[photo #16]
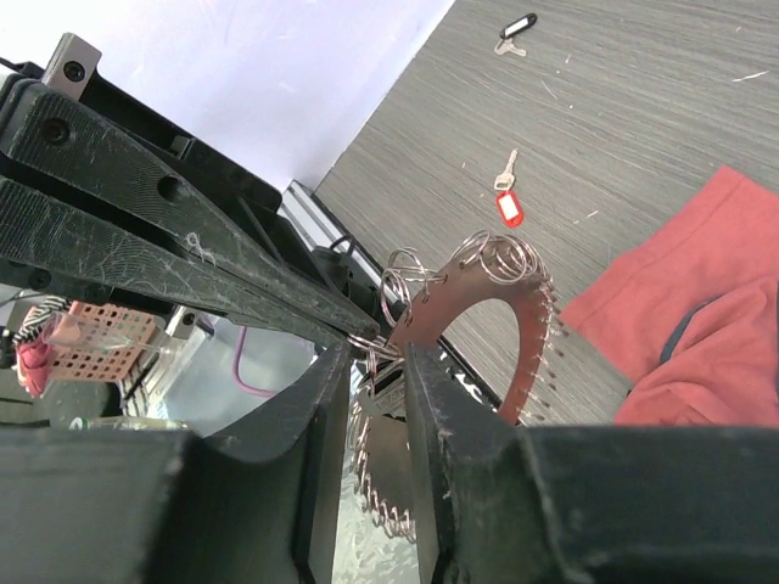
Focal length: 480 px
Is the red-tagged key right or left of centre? right
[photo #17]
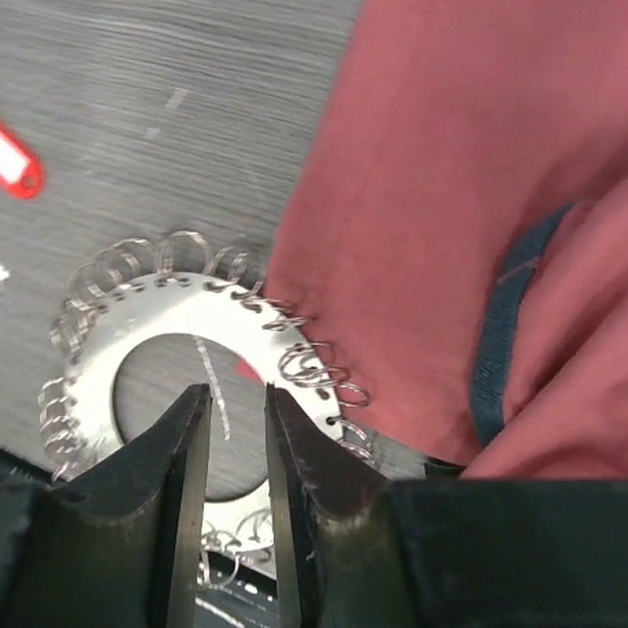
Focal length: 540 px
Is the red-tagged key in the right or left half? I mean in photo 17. left
